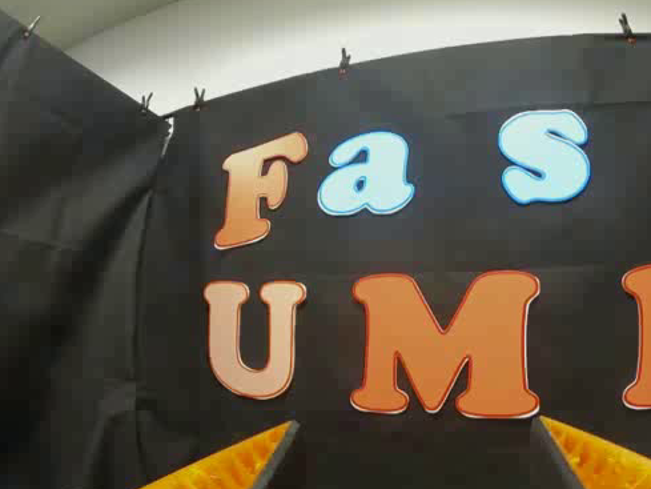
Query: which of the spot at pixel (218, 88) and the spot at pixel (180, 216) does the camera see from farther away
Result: The spot at pixel (218, 88) lies farther out.
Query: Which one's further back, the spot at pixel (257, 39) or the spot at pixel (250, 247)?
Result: The spot at pixel (257, 39) lies farther out.
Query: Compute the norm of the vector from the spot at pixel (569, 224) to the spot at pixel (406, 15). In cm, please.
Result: Looks like 123 centimetres.
